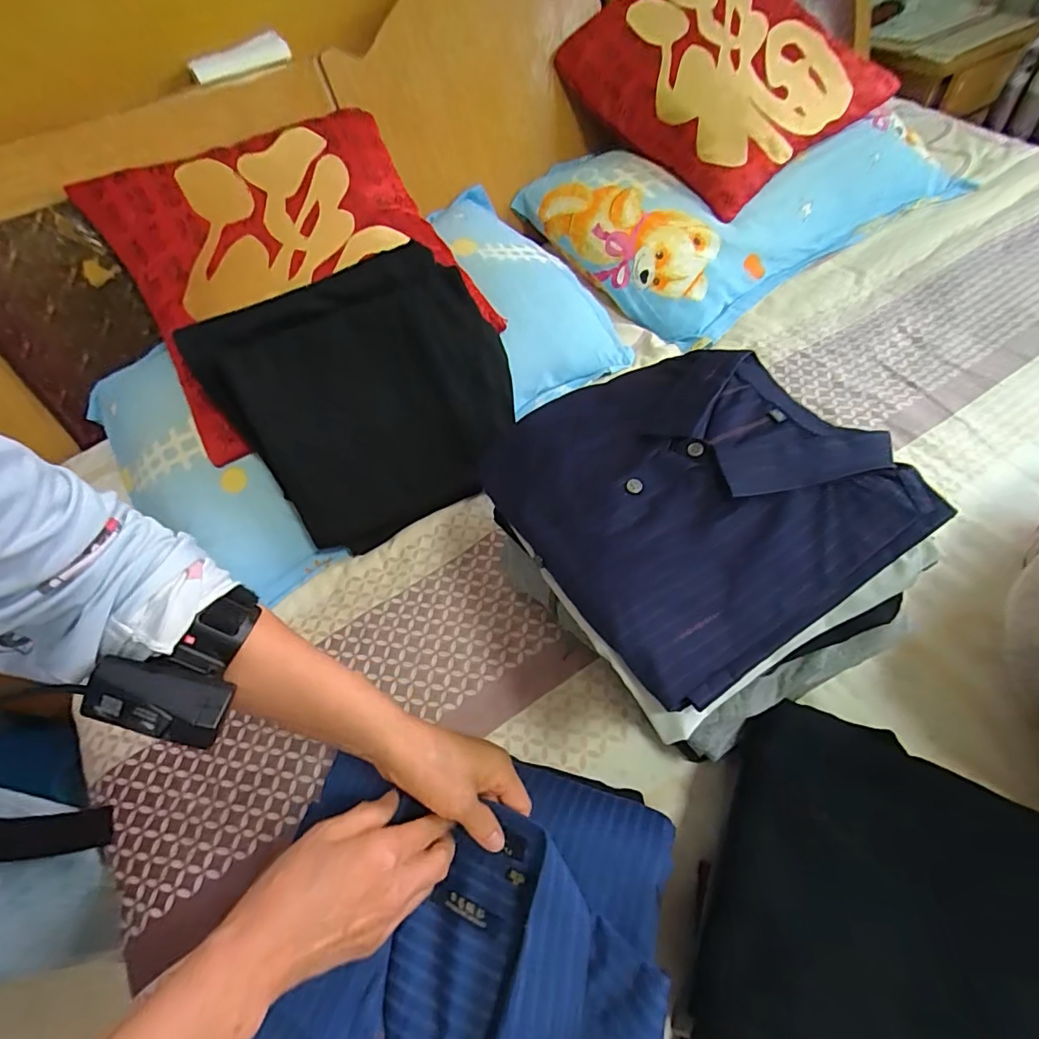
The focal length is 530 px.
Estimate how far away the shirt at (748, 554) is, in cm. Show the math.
Edge pixels: (586, 386), (805, 632)
Physical size: about 26.1 cm
Size in the image = sqrt((805 - 586)^2 + (632 - 386)^2) = 329 px
Depth = focal length * physical size / size in the image = 530 * 26.1 / 329 = 42.0 cm
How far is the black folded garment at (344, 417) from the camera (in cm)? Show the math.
Edge pixels: (251, 451), (490, 324)
Physical size: about 32.2 cm
Size in the image = sqrt((490 - 251)^2 + (451 - 324)^2) = 271 px
Depth = focal length * physical size / size in the image = 530 * 32.2 / 271 = 63.0 cm
